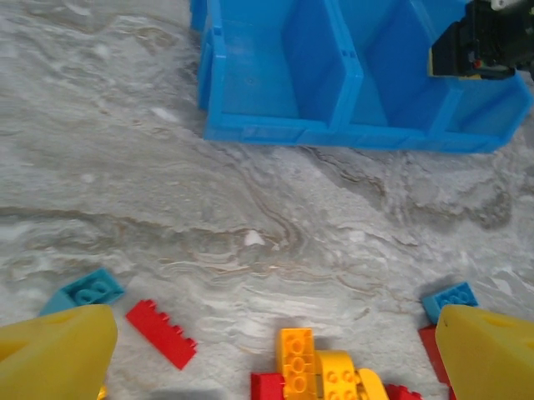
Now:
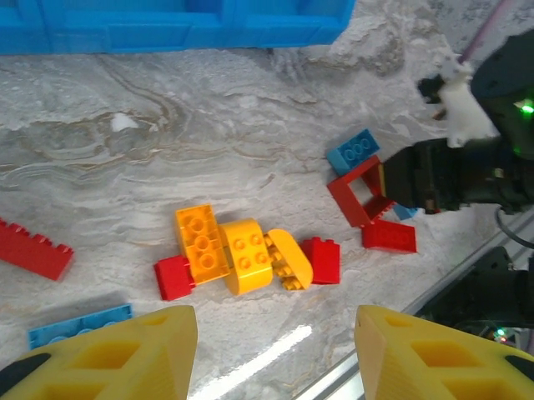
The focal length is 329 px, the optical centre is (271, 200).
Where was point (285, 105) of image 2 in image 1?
[389, 244]
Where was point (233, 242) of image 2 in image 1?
[327, 374]
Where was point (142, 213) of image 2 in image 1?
[251, 321]
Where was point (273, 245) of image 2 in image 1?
[361, 384]
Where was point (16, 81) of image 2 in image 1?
[189, 194]
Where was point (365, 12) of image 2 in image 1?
[473, 166]
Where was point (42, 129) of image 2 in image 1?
[196, 234]
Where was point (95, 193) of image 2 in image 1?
[220, 295]
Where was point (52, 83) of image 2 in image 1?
[211, 199]
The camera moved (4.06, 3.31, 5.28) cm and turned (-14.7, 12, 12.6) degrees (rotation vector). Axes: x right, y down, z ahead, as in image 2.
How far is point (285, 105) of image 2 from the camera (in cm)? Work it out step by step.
In image 1: (389, 244)
Lens distortion: small
Without the rotation = (389, 244) rotated by (14.7, -12, -12.6) degrees = (314, 141)
Parallax in y = 141 - 105 = 36 px
Pixels from centre = 141 - 200 = -59 px
Depth = (focal length * move down - pixels from centre * move ahead) / parallax = (329 * 3.31 - (-59) * 5.28) / 36 = (1088.99 - (-311.52)) / 36 = 1400.51 / 36 = 38.9 cm
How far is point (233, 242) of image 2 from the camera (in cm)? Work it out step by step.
In image 1: (327, 374)
Lens distortion: small
Without the rotation = (327, 374) rotated by (14.7, -12, -12.6) degrees = (280, 268)
Parallax in x = 280 - 233 = 47 px
Pixels from centre = 280 - 271 = 9 px
Depth = (focal length * move right - pixels from centre * move ahead) / parallax = (329 * 4.06 - 9 * 5.28) / 47 = (1335.74 - 47.52) / 47 = 1288.22 / 47 = 27.4 cm
